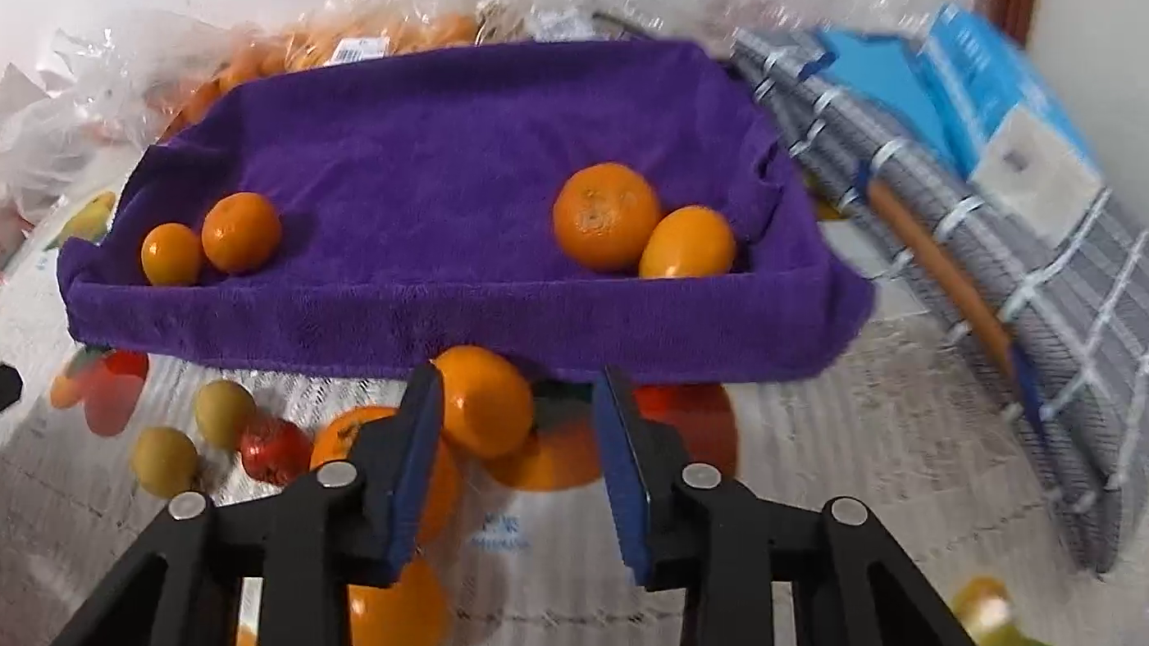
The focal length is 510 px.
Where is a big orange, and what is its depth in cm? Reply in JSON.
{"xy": [486, 395], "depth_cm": 13.9}
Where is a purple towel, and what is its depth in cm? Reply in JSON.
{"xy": [413, 180], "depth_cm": 25.8}
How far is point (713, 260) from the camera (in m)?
0.16
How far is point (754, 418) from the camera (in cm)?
14.9
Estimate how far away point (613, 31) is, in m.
0.31
